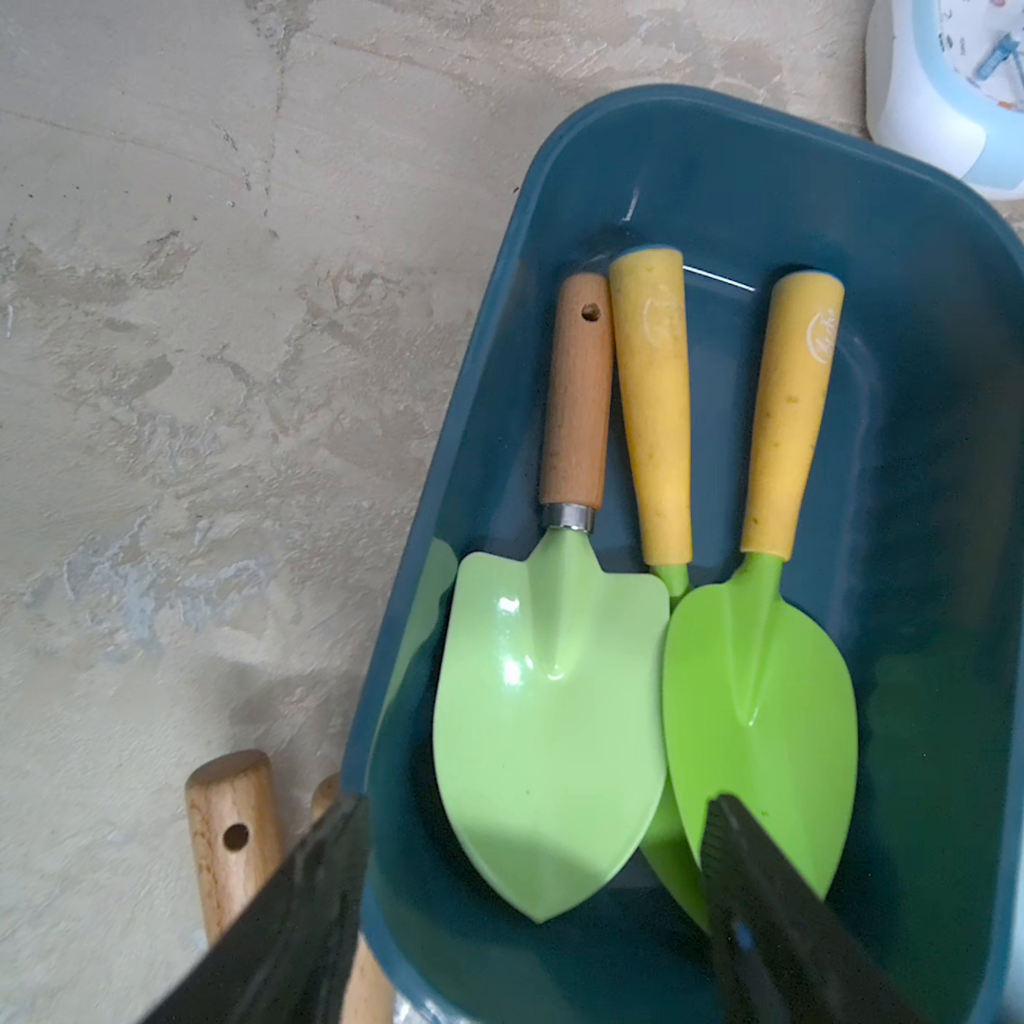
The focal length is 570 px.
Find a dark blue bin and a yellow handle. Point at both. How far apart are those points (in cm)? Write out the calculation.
Dark blue bin: pixel (914, 570), depth: about 18.7 cm
Yellow handle: pixel (800, 339), depth: about 20.5 cm
Offset across the image: about 8.1 cm
Depth offset = 20.5 - 18.7 = 1.8 cm
Straight-line distance = sqrt(offset across the image^2 + depth offset^2) = sqrt(8.1^2 + 1.8^2) = 8.3 cm
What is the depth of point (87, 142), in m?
0.226
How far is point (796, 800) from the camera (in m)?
0.173
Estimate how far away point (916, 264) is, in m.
0.190
